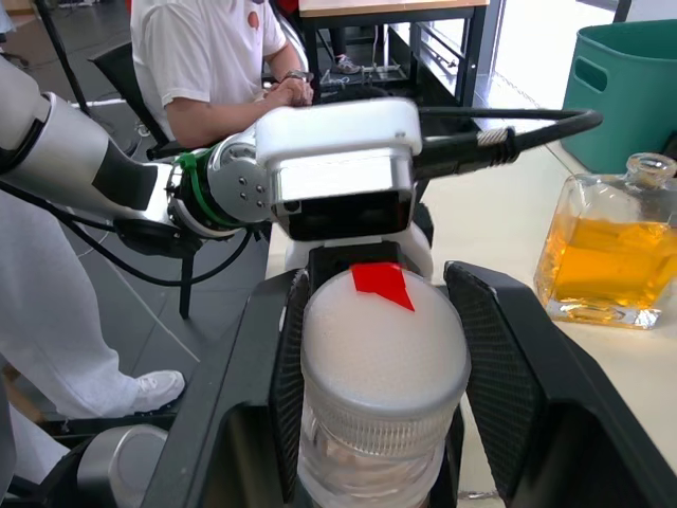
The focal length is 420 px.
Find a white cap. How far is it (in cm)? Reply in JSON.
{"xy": [386, 367], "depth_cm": 8.1}
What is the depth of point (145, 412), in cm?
104.1
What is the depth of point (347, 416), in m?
0.083
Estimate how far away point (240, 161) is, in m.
0.248
